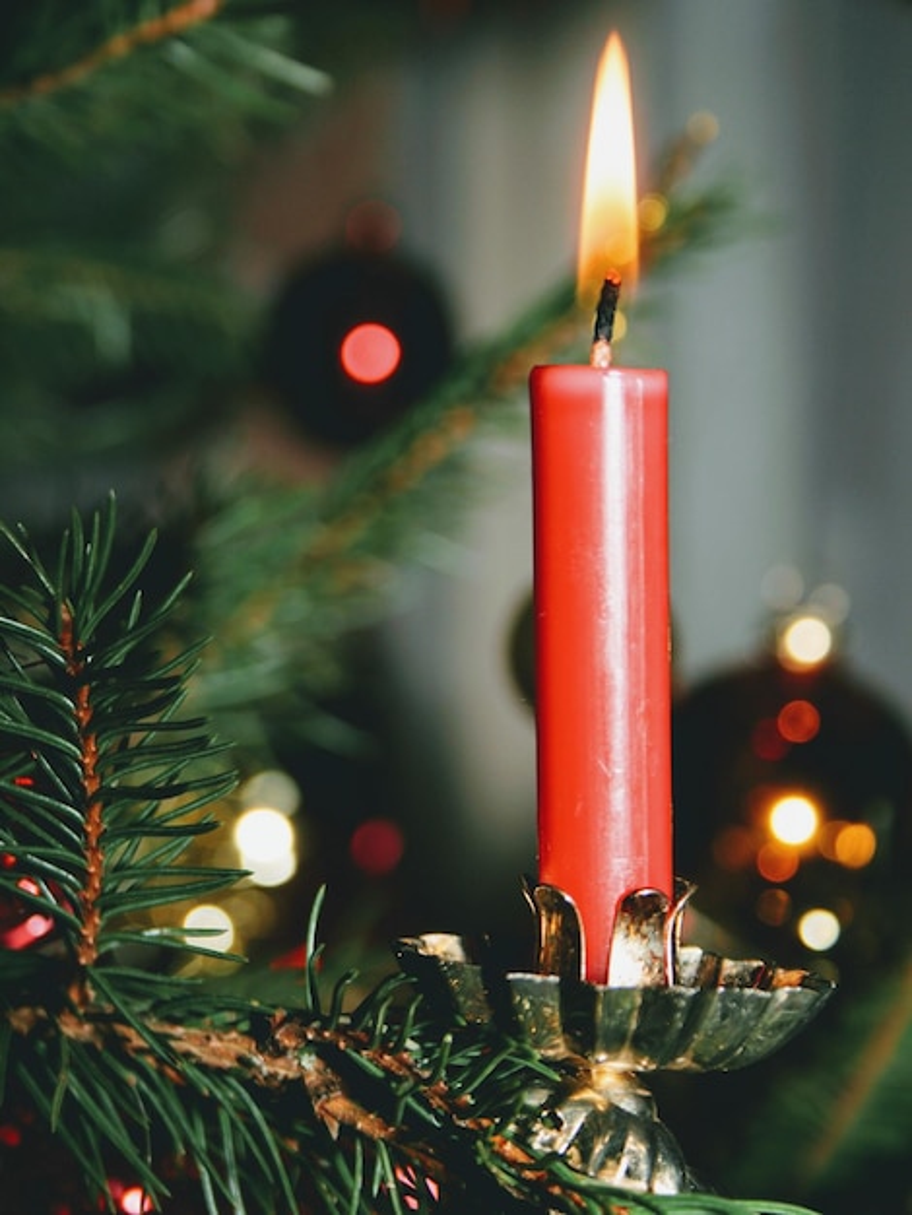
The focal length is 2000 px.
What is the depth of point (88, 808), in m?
0.175
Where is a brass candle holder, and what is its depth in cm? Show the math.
Pixel: (619, 1025)
Endpoints: (402, 967), (790, 1037)
Apparent size = sqrt((790 - 402)^2 + (1037 - 967)^2) = 394 px
Real size ≈ 3.4 cm
Depth = focal length * real size / apparent size = 2000 * 3.4 / 394 = 17.3 cm
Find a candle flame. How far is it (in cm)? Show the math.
Pixel: (608, 181)
Endpoints: (590, 305), (616, 33)
Apparent size = sqrt((616 - 590)^2 + (305 - 33)^2) = 273 px
Real size ≈ 2.8 cm
Depth = focal length * real size / apparent size = 2000 * 2.8 / 273 = 20.5 cm
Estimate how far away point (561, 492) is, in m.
0.178
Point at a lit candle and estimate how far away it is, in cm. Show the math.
Pixel: (602, 579)
Endpoints: (602, 975), (610, 43)
Apparent size = sqrt((610 - 602)^2 + (975 - 43)^2) = 932 px
Real size ≈ 8.3 cm
Depth = focal length * real size / apparent size = 2000 * 8.3 / 932 = 17.8 cm
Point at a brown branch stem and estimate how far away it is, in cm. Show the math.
Pixel: (92, 798)
Endpoints: (65, 604), (84, 1000)
Apparent size = sqrt((84 - 65)^2 + (1000 - 604)^2) = 396 px
Real size ≈ 3.5 cm
Depth = focal length * real size / apparent size = 2000 * 3.5 / 396 = 17.7 cm
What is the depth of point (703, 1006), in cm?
16.7
